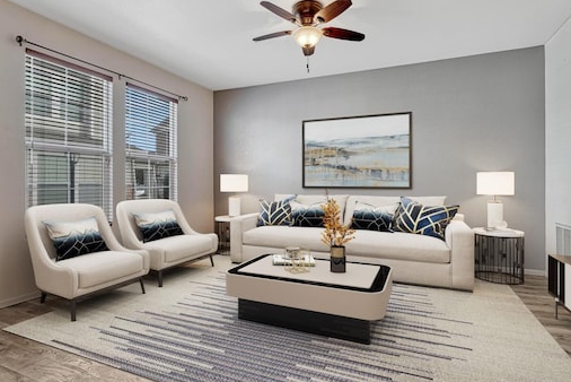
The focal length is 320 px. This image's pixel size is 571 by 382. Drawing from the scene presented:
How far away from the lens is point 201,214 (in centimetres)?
549

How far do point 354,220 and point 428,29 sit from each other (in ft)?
7.65

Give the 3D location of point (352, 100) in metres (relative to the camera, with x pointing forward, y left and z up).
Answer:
(4.79, -1.01, 1.37)

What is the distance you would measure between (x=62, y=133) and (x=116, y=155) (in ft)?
2.14

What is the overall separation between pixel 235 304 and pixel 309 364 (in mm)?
1135

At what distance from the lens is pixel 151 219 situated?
3819 millimetres

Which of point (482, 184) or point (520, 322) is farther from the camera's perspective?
point (482, 184)

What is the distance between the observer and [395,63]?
439 cm

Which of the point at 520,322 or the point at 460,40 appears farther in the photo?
the point at 460,40

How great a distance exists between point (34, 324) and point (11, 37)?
8.35ft

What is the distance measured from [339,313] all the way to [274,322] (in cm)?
57

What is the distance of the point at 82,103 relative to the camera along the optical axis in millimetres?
3637

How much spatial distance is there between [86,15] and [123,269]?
2.48 metres

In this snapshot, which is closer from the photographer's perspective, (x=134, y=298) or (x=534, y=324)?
(x=534, y=324)

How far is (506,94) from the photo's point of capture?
13.0ft

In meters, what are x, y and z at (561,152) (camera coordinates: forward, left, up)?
(3.34, -2.90, 0.41)

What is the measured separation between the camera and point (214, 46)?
383 cm

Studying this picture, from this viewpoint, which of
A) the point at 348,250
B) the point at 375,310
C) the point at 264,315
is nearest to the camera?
the point at 375,310

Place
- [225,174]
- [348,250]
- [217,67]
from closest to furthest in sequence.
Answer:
1. [348,250]
2. [217,67]
3. [225,174]

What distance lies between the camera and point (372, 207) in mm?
4198

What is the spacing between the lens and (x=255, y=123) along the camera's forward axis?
544cm

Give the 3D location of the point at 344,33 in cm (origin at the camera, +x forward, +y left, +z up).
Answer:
(274, -51, 136)

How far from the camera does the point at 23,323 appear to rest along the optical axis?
263 cm
